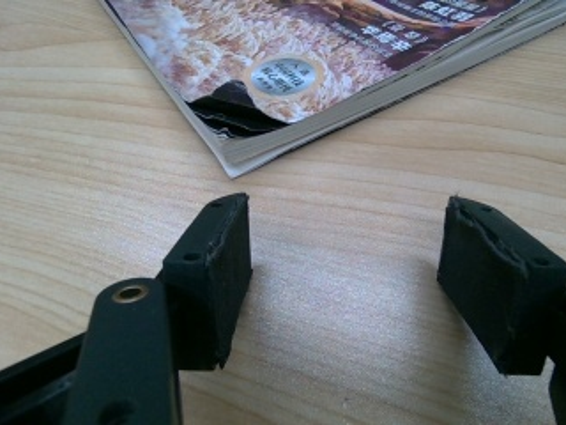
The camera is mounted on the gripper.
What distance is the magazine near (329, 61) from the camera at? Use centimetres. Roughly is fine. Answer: 14 cm
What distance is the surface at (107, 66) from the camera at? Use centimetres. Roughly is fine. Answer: 17 cm
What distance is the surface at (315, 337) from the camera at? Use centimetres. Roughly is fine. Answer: 10 cm
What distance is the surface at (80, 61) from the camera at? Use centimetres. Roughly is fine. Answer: 17 cm
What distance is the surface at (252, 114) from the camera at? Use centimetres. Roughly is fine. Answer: 12 cm
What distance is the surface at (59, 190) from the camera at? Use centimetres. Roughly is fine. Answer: 13 cm
